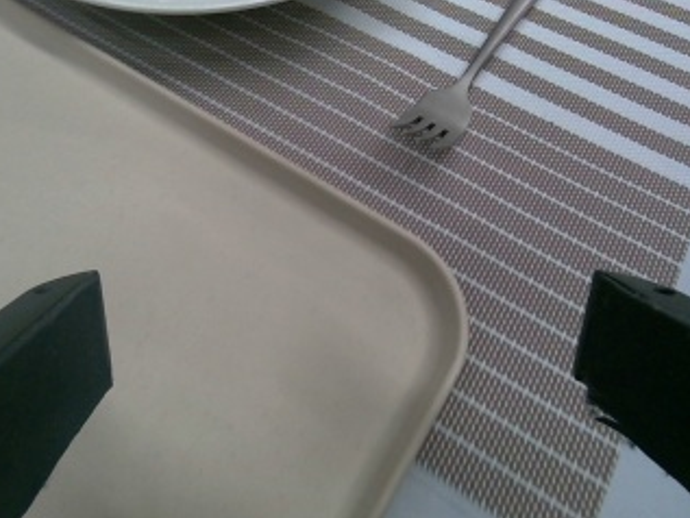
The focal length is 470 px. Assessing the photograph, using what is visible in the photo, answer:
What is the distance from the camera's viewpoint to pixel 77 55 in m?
0.186

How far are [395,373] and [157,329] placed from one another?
78 millimetres

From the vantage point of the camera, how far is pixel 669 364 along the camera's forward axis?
0.259 feet

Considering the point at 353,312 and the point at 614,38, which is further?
the point at 614,38

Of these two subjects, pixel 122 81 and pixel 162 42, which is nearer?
pixel 122 81

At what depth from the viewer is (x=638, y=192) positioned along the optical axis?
0.200 m

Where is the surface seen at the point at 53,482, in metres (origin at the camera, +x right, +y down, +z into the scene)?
(-0.083, 0.064, 0.127)

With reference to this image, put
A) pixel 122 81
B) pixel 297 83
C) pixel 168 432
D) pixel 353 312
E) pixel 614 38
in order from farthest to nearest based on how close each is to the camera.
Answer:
pixel 614 38 → pixel 297 83 → pixel 122 81 → pixel 353 312 → pixel 168 432

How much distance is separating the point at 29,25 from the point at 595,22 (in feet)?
0.871

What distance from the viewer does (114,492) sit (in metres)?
0.128

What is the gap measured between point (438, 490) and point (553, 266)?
0.090 m

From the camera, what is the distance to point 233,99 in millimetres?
196

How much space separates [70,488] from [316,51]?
193mm

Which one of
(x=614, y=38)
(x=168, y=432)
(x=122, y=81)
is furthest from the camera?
(x=614, y=38)

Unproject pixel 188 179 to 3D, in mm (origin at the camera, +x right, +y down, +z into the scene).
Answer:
(-59, -30, 173)

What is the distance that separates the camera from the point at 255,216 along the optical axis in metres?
0.170

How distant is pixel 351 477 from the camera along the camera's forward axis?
0.138m

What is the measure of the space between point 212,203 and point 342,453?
97 mm

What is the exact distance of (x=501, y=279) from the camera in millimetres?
175

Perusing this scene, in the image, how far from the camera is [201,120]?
17.7cm

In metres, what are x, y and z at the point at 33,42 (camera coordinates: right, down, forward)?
(-0.136, -0.095, 0.192)

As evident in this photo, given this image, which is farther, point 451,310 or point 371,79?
point 371,79

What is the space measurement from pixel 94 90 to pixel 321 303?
0.428ft
